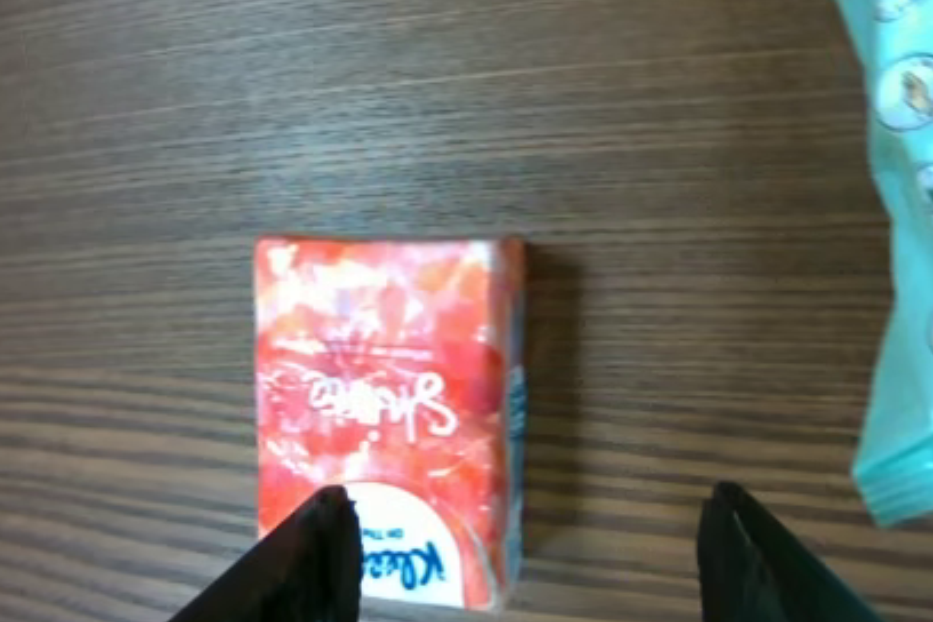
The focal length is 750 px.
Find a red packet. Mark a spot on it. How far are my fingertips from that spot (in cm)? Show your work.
Where the fingertips would meet: at (527, 527), depth ≈ 9.5 cm
Red packet: at (392, 396), depth ≈ 14.2 cm
Forward = object depth - fingertip depth = 14.2 - 9.5 = 4.7 cm
Right of the fingertips ≈ -2.6 cm
Down from the fingertips ≈ -0.9 cm
Total distance = √(forward² + right² + down²) = √(4.7² + (-2.6)² + (-0.9)²) = 5.4 cm
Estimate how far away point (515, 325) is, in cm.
15.1
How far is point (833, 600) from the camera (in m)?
0.07
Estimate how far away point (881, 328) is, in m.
0.14
